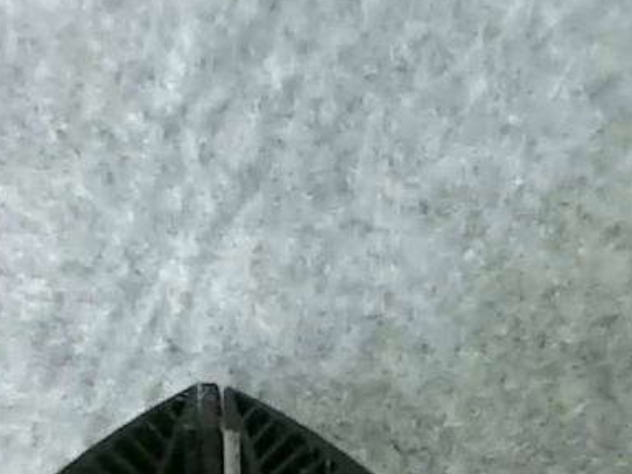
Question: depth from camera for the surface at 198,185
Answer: 5.0in.

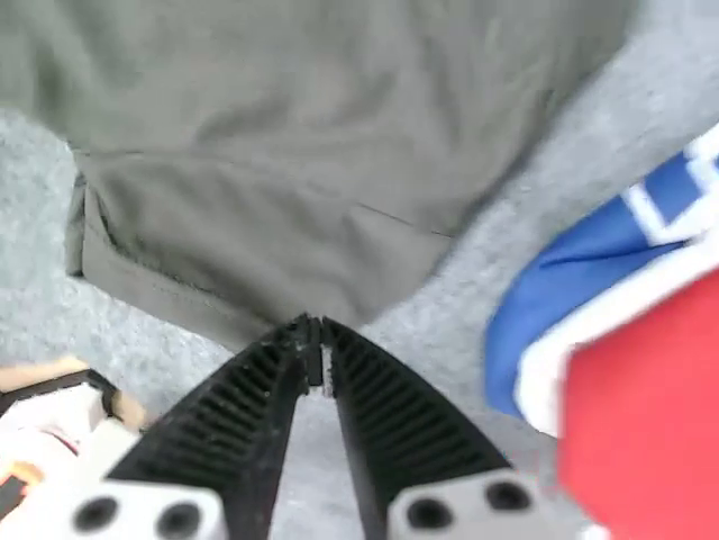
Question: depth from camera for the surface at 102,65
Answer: 7.0in.

